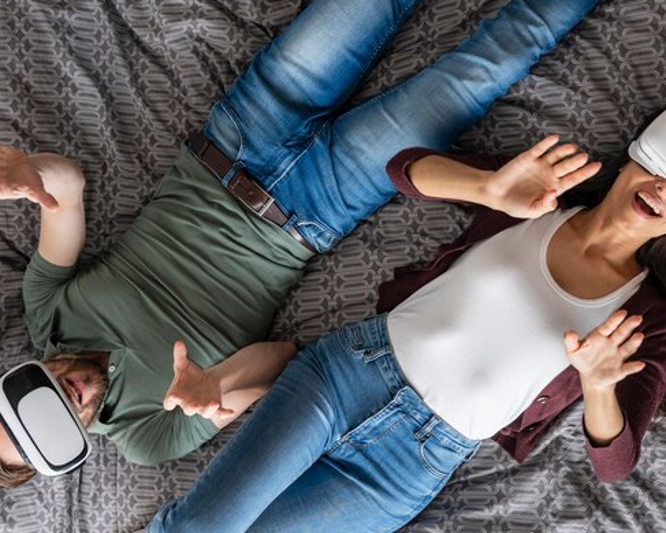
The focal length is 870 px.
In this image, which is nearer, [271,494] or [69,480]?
[271,494]

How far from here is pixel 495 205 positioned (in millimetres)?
1366

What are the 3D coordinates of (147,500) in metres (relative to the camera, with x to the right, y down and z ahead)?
(-0.38, 0.48, 1.80)

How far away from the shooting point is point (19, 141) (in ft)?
6.06

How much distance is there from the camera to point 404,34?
1765mm

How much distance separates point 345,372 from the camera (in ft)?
5.07

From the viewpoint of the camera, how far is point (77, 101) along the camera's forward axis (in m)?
1.87

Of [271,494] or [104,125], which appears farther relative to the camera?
[104,125]

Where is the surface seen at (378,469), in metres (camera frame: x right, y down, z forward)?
(0.08, 0.36, 1.55)

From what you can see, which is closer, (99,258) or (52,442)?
(52,442)

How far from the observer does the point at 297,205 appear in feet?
5.52

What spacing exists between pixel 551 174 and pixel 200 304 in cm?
74

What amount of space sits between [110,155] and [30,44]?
29cm

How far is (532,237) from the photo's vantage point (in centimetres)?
145

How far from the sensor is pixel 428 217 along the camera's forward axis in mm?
1719

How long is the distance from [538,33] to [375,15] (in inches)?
12.1

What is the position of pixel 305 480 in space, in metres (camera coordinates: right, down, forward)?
(-0.05, 0.39, 1.60)

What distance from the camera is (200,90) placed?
1840mm

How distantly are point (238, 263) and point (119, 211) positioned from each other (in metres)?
0.33

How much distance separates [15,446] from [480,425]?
2.57 feet

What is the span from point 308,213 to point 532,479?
662mm
